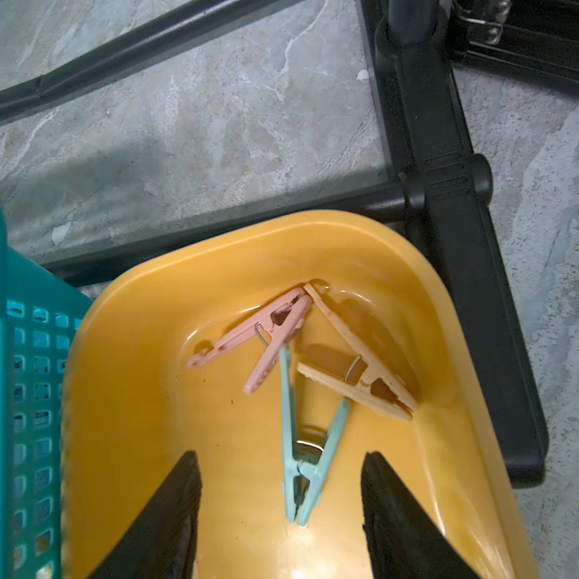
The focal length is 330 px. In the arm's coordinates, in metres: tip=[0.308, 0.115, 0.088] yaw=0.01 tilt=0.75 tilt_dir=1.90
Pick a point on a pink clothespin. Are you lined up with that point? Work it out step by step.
Pink clothespin: at (279, 318)
Going straight down, the gripper lands at: (323, 428)
Offset right in the image ≈ -0.022 m
Offset up in the image ≈ 0.054 m
Image right, in the arm's axes = (cos(yaw), sin(yaw)) = (cos(0.01), sin(0.01)) = (1.000, 0.010)
Image up, in the arm's axes = (-sin(yaw), cos(yaw)) = (-0.010, 1.000)
Move = offset right × image right + offset up × image up = -0.022 × (1.000, 0.010) + 0.054 × (-0.010, 1.000) = (-0.023, 0.054) m
Target = tip + move = (0.308, 0.115) + (-0.023, 0.054) = (0.285, 0.169) m
Distance to move = √((-0.023)² + 0.054²) = 0.059 m
Lined up (within 0.02 m)? 0.059 ≥ 0.02, so no
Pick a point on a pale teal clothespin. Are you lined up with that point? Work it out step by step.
Pale teal clothespin: at (302, 501)
Going straight down, the gripper lands at: (323, 428)
Offset right in the image ≈ -0.012 m
Offset up in the image ≈ -0.034 m
Image right, in the arm's axes = (cos(yaw), sin(yaw)) = (cos(0.01), sin(0.01)) = (1.000, 0.010)
Image up, in the arm's axes = (-sin(yaw), cos(yaw)) = (-0.010, 1.000)
Move = offset right × image right + offset up × image up = -0.012 × (1.000, 0.010) + (-0.034) × (-0.010, 1.000) = (-0.012, -0.034) m
Target = tip + move = (0.308, 0.115) + (-0.012, -0.034) = (0.296, 0.081) m
Distance to move = √((-0.012)² + (-0.034)²) = 0.036 m
Lined up (within 0.02 m)? 0.036 ≥ 0.02, so no
